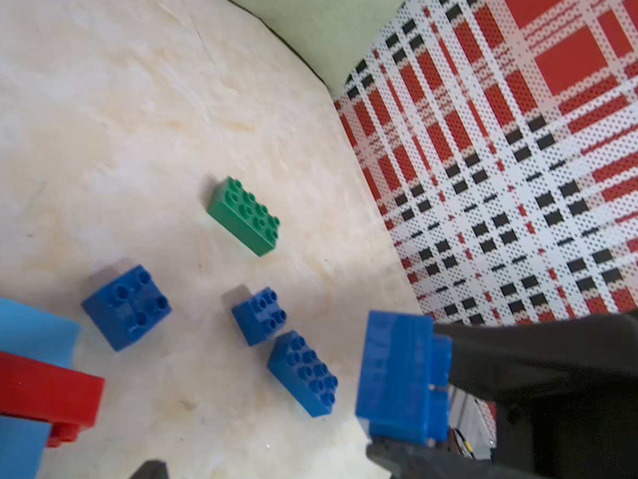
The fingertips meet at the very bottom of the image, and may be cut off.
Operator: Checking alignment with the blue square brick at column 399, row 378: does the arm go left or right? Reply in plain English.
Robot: The side of the gripper that the blue square brick at column 399, row 378 is on is the right.
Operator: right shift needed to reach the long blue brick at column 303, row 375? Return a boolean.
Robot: true
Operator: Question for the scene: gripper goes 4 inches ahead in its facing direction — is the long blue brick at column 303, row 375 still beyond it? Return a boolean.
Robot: true
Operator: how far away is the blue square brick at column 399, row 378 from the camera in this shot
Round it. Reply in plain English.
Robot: Along the camera's viewing axis, the blue square brick at column 399, row 378 is 4 inches out.
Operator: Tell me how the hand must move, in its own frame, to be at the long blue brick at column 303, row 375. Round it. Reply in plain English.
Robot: The TCP reaches the long blue brick at column 303, row 375 after a tool-frame translation of 1 inch to the right, 4 inches down and 6 inches forward.
